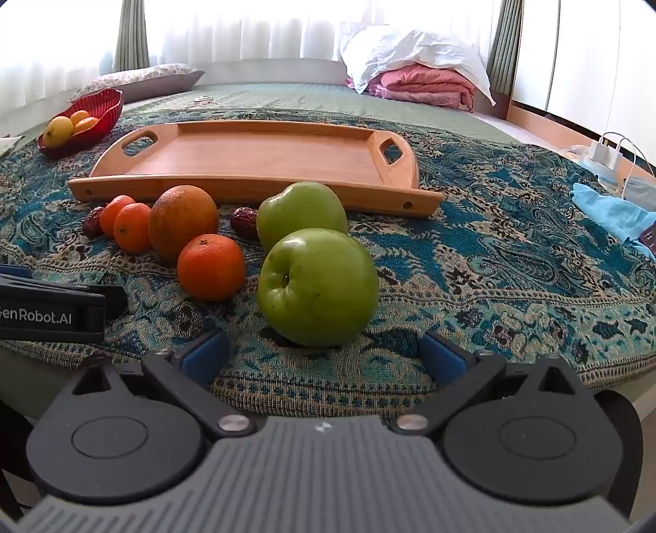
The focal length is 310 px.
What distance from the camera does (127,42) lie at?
1120 mm

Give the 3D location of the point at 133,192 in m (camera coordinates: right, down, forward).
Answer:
(-0.183, -0.066, 0.246)

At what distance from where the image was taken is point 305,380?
127 millimetres

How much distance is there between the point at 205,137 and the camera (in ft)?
1.368

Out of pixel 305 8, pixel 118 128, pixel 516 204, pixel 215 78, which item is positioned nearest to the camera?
pixel 516 204

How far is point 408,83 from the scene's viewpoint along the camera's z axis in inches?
46.51

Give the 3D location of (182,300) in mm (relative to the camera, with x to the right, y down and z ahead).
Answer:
(-81, 22, 159)

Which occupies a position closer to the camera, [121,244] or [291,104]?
[121,244]

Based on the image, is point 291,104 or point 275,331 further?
point 291,104

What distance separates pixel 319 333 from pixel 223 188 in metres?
0.174

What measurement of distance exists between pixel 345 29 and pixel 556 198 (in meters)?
1.507

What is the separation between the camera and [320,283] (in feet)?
0.406

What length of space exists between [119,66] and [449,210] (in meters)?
1.915

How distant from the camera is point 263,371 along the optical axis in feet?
0.423

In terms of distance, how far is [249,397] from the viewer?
11.7cm

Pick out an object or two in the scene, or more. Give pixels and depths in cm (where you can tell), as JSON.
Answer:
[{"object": "red bowl", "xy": [105, 107]}, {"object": "white charger", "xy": [607, 154]}, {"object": "empty wooden tray", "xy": [263, 152], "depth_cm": 36.1}, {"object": "blue glove", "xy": [615, 215]}]

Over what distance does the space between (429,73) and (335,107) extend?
69.7 cm

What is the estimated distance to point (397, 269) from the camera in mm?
197
